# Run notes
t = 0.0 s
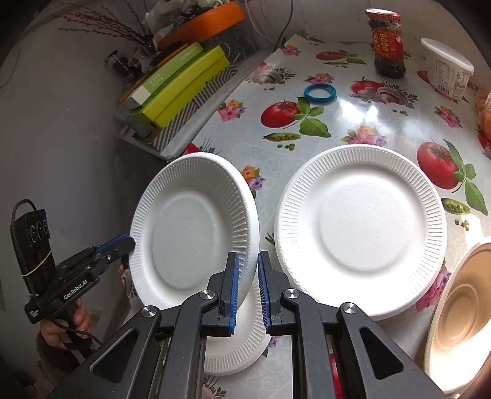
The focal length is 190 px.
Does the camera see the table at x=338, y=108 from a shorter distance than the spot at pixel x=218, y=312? No.
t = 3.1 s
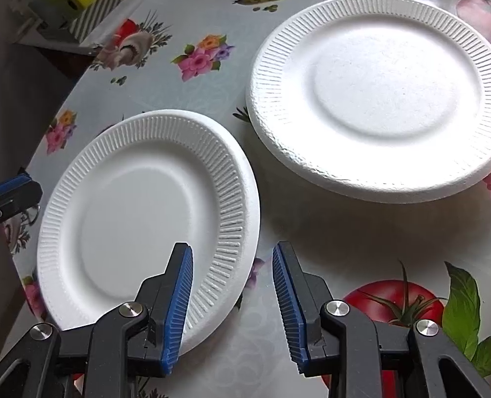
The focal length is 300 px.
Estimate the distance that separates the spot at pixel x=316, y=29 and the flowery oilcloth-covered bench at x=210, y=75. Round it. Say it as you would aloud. Nine centimetres.
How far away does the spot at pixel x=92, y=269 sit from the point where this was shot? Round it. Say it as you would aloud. Twenty centimetres.
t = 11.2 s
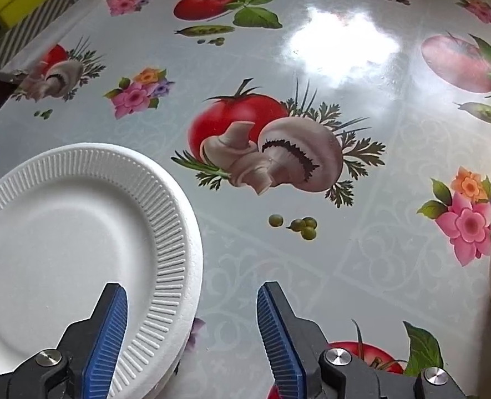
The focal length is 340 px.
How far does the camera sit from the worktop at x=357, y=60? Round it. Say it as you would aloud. Twenty-three centimetres.
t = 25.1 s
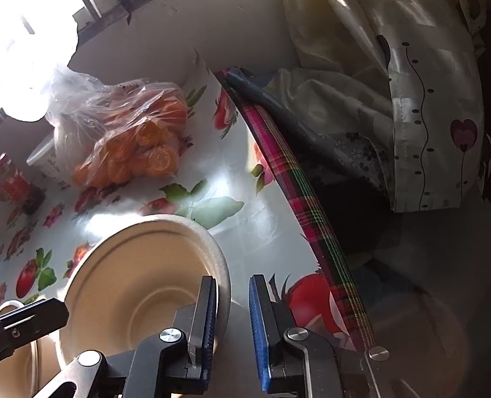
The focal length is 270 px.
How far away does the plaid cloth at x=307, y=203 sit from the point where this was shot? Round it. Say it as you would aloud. Nineteen centimetres.
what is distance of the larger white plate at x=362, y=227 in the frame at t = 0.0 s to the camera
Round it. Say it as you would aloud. Fifteen centimetres.
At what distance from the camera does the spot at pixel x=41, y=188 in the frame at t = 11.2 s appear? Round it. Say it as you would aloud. Twenty centimetres.
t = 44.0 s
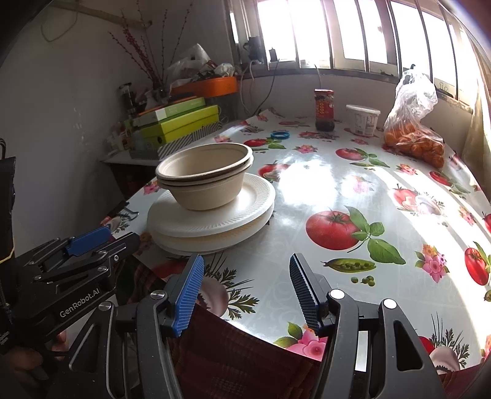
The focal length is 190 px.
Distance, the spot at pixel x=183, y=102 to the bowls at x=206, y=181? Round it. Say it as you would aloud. Fifty-five centimetres.
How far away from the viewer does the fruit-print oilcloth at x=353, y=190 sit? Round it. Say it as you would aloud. Twenty-six centimetres.
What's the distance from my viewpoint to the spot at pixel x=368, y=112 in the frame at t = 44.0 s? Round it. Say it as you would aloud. Forty-one centimetres.
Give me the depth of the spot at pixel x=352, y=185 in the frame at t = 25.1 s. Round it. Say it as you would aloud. Thirty-eight centimetres.
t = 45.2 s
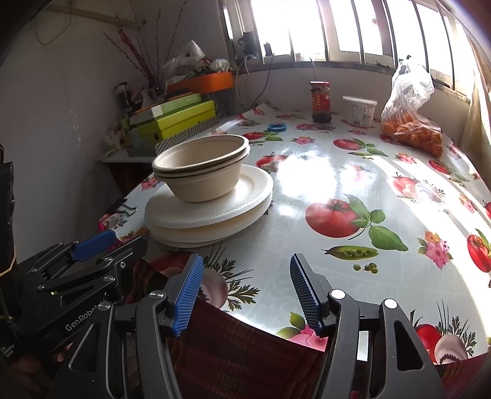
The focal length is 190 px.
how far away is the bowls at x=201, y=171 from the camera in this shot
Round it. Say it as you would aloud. Nineteen centimetres.
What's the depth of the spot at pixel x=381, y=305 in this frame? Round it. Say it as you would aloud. Six centimetres.
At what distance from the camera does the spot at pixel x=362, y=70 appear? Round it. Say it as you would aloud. Forty-five centimetres.
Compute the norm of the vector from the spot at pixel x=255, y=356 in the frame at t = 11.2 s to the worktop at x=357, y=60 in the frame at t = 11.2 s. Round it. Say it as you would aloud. Twenty-one centimetres.
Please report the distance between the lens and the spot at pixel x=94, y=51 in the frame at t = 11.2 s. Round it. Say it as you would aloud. Thirty centimetres.
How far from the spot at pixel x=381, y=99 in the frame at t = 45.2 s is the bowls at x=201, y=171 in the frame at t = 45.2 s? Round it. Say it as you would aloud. Seventy-two centimetres.
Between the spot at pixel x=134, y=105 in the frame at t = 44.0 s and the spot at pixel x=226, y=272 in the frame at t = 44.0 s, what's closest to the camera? The spot at pixel x=226, y=272 in the frame at t = 44.0 s.
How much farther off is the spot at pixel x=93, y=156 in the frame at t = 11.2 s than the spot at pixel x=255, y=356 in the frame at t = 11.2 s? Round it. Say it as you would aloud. Five centimetres.
